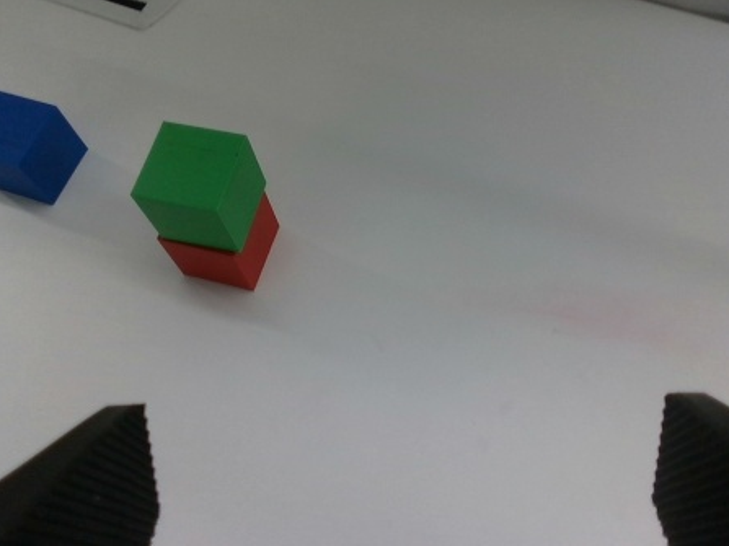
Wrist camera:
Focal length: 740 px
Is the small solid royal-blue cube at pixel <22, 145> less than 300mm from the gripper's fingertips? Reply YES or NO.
NO

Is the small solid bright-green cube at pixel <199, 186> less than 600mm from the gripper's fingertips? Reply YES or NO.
YES

